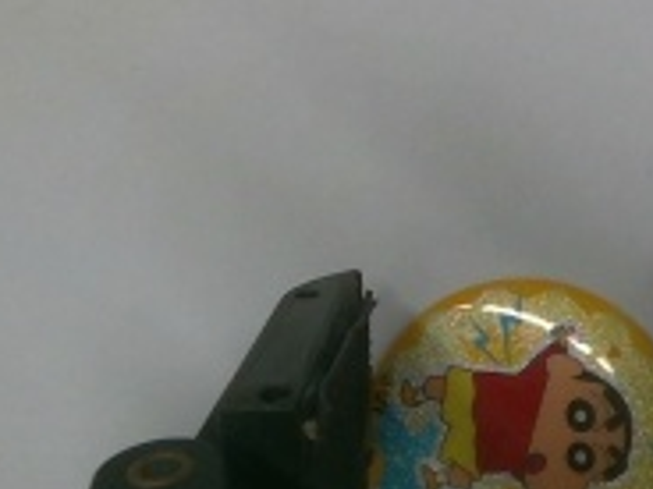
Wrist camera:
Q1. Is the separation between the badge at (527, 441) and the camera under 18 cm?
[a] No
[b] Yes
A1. [b] Yes

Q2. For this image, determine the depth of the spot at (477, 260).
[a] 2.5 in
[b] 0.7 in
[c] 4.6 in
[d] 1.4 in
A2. [c] 4.6 in

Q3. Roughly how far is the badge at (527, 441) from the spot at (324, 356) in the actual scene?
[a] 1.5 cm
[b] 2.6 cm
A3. [b] 2.6 cm

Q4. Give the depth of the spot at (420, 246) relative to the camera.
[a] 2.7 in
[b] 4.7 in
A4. [b] 4.7 in

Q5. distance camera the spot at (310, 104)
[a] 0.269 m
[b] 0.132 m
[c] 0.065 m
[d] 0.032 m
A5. [b] 0.132 m

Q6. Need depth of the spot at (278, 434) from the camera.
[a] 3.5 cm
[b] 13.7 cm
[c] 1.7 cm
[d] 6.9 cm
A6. [d] 6.9 cm

